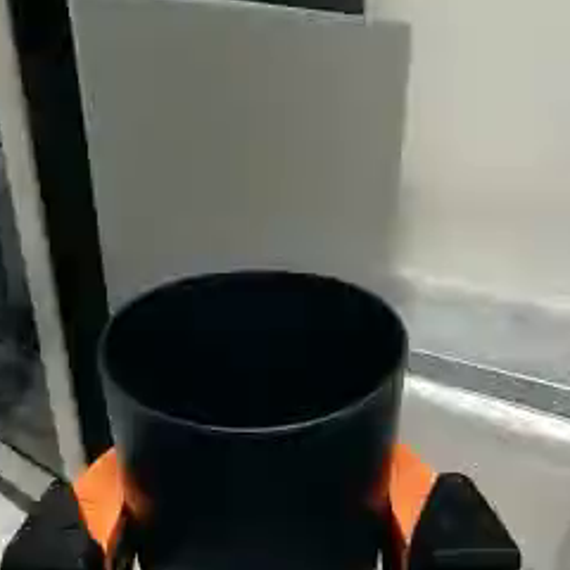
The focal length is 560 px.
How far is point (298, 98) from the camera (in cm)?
36.2
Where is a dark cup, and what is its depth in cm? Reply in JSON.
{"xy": [255, 383], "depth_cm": 18.9}
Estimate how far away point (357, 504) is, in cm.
12.8
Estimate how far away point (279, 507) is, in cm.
11.8
